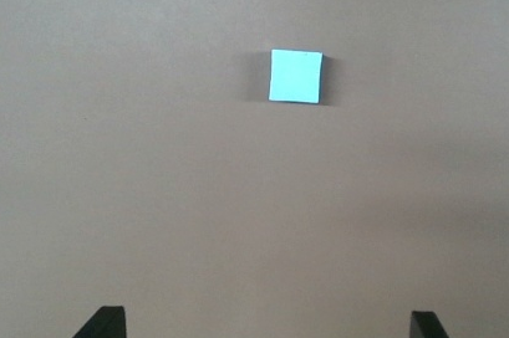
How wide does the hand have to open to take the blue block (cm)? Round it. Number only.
6
